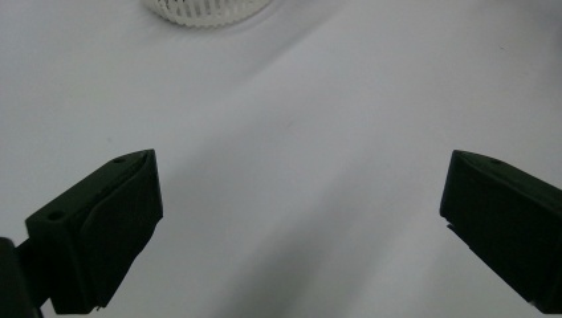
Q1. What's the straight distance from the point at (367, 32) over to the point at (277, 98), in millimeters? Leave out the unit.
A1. 106

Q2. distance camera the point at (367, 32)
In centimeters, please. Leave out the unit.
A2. 23.7

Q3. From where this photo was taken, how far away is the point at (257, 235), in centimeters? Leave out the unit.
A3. 15.3

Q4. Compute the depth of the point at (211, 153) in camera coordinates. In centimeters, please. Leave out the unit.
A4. 17.3

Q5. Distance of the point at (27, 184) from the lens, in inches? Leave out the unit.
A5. 6.1

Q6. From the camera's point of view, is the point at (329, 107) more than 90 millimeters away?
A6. Yes.

